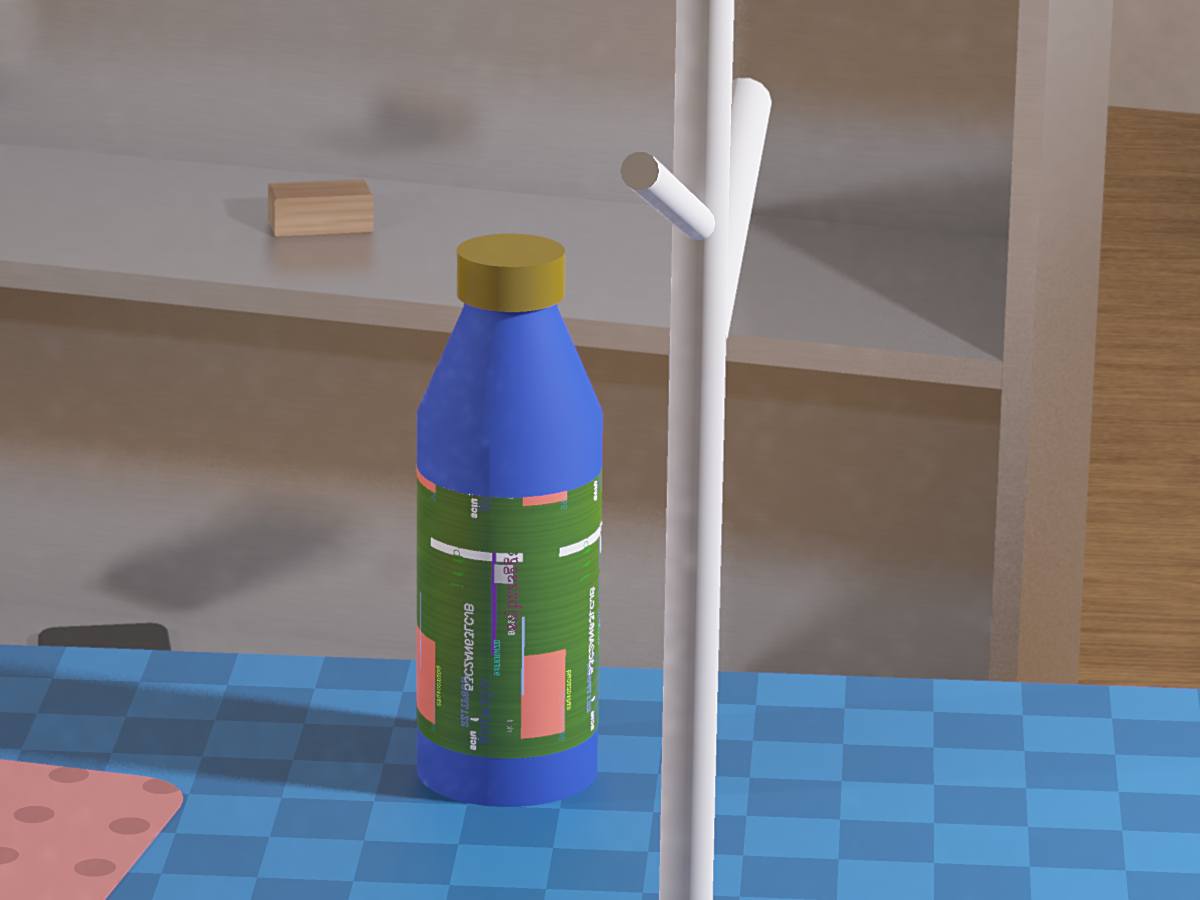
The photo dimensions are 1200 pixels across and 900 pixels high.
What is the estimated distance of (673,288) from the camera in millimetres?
1046

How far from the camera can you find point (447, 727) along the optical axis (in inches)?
53.30

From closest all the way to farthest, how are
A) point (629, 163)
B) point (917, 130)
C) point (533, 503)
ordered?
point (629, 163) → point (533, 503) → point (917, 130)

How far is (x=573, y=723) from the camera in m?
1.356

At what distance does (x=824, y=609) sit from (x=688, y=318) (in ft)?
4.807

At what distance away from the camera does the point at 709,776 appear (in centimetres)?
108.5

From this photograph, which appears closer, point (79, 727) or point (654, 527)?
point (79, 727)

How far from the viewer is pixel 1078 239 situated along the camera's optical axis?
2325 millimetres

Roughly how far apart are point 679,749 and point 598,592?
0.910ft

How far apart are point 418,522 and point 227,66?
1172mm

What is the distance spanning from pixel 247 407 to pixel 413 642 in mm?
155

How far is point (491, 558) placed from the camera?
1.330 meters

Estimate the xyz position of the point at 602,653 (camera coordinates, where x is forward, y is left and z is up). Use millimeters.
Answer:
(2546, -1, -108)

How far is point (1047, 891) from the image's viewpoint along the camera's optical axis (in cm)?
130.9

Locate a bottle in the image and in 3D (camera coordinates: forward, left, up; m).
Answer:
(508, 540), at (1.328, 0.025, -0.025)

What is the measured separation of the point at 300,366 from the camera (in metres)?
2.537

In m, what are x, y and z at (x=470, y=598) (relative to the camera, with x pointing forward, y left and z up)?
(1.336, 0.036, -0.041)

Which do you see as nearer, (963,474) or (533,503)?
(533,503)
